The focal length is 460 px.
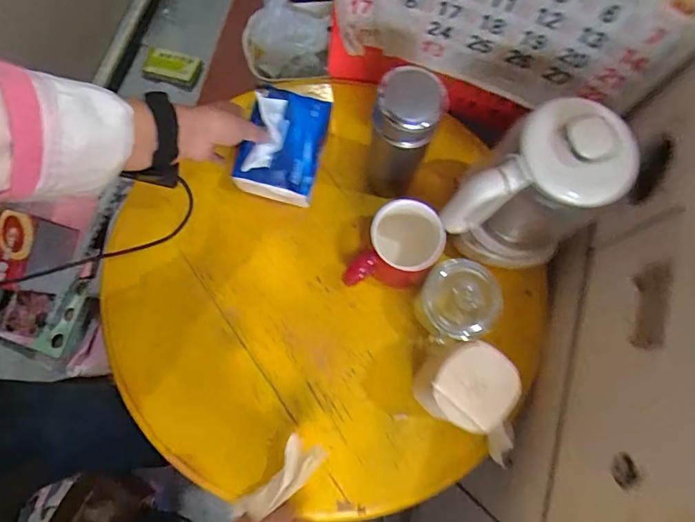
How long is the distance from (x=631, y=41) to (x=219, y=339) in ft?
1.863

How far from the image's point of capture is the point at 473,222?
53.7cm

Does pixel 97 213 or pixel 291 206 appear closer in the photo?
pixel 291 206

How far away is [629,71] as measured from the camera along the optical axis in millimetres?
496

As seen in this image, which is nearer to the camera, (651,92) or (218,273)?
(651,92)

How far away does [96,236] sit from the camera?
3.831 feet

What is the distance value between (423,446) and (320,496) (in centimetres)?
13.8

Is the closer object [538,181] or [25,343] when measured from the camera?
[538,181]

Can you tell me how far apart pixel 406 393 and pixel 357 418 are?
6.8 cm

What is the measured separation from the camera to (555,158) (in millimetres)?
409

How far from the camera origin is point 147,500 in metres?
1.104

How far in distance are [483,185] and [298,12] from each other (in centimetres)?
50.2

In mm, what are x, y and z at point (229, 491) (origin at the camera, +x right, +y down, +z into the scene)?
(-140, 274, 549)

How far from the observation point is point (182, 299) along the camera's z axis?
0.597 meters

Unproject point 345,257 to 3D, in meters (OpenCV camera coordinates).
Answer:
(-0.002, -0.005, 0.609)

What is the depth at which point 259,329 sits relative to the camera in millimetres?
594

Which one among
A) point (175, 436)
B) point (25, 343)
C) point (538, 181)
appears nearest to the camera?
point (538, 181)

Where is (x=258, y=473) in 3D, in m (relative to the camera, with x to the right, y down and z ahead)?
(-0.108, 0.256, 0.558)

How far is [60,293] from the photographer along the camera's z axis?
1.146 meters

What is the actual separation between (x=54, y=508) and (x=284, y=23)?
116.8cm

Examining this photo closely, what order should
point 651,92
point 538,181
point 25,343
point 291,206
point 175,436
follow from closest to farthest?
1. point 538,181
2. point 651,92
3. point 175,436
4. point 291,206
5. point 25,343

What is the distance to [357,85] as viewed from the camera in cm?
68.1

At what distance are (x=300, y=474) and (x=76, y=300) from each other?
90.7 centimetres
